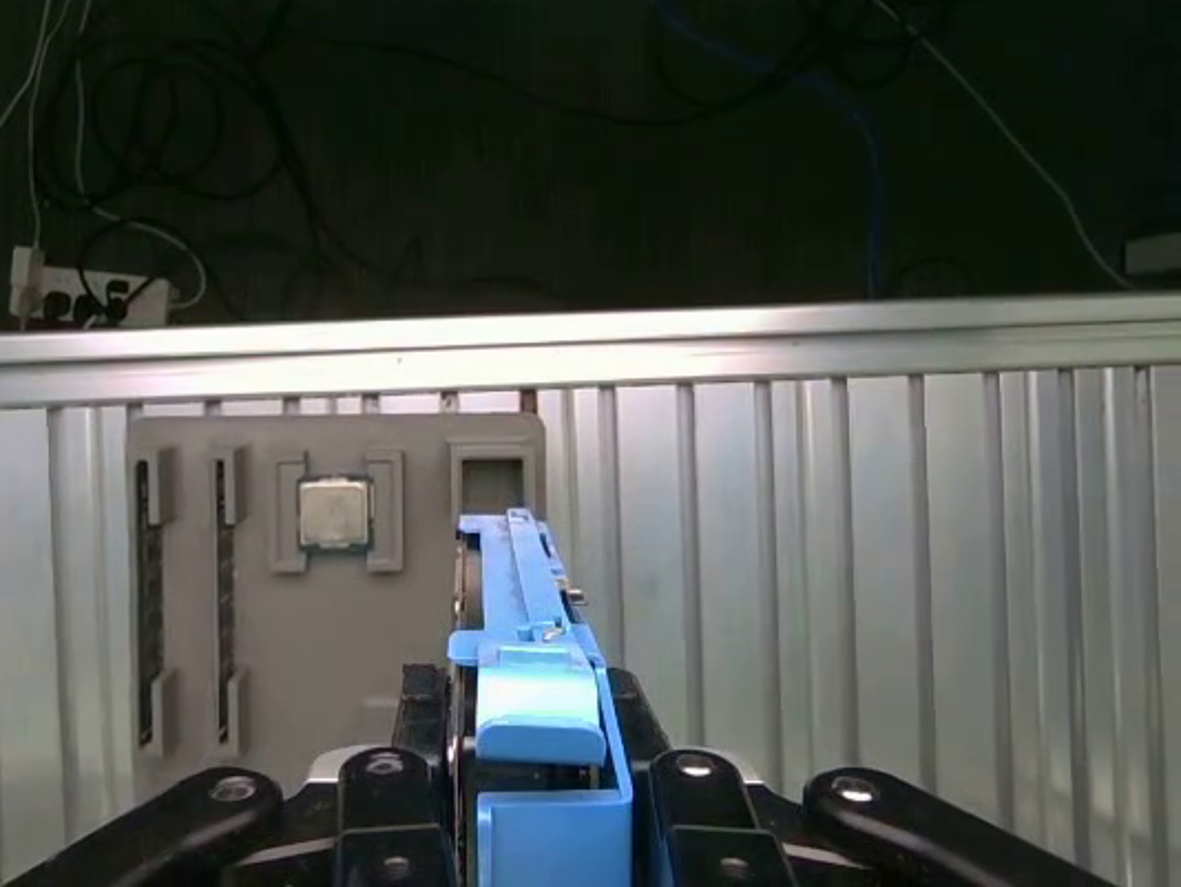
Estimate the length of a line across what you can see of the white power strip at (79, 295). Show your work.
Physical size ≈ 22.1 cm
Opposite edges: (12, 282), (166, 312)
Apparent size = √((166 - 12)² + (312 - 282)²) = 157 px
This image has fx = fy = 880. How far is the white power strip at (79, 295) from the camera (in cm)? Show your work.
Depth = focal length × physical size / apparent size = 880 × 22.1 / 157 = 123.9 cm
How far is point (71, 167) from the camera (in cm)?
125.8
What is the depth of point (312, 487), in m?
0.42
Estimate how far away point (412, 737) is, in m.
0.12
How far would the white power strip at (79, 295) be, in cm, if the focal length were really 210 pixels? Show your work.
Depth = focal length × physical size / apparent size = 210 × 22.1 / 157 = 29.6 cm
